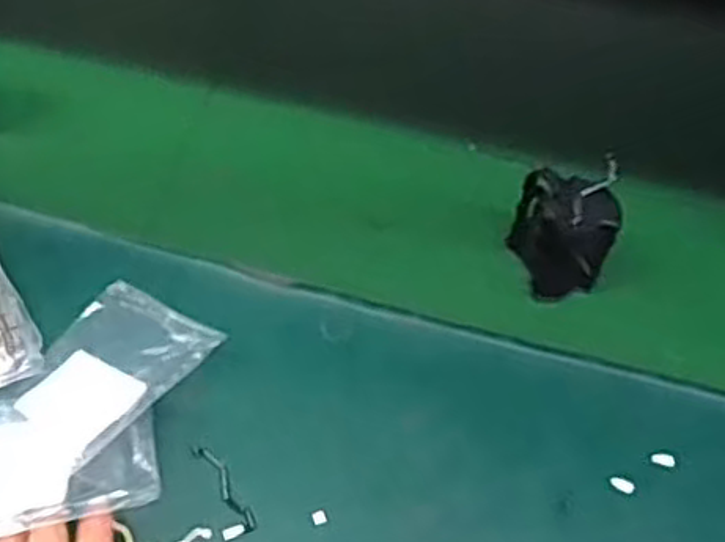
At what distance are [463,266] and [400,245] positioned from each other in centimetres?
3.9

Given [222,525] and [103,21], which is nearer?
[222,525]

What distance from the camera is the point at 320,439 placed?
54.7cm

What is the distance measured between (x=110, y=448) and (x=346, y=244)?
19.2cm

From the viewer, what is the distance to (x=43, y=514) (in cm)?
48.8

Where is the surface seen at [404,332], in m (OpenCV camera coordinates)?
(0.023, 0.035, 0.580)

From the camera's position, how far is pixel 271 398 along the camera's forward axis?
0.558m

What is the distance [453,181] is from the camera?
2.069 feet

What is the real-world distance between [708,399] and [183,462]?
0.282 m

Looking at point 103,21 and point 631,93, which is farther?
point 103,21

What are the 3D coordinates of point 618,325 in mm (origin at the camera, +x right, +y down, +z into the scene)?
(144, 32, 596)

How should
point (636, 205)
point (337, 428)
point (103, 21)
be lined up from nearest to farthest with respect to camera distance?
point (337, 428) → point (636, 205) → point (103, 21)

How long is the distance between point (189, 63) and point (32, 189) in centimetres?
23.3

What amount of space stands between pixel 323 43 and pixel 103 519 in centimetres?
42.7

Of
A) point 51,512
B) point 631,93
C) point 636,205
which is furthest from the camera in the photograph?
point 631,93

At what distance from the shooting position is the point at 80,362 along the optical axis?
563mm

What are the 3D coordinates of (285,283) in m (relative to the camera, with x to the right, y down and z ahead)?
(-0.045, 0.008, 0.598)

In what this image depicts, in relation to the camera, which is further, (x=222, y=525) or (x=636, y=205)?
(x=636, y=205)

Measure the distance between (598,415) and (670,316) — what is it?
0.274 ft

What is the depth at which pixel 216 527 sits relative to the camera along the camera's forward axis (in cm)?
51.8

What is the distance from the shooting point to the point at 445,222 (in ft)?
2.031

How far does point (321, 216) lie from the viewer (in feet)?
2.067

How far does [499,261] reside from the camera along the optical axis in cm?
61.2
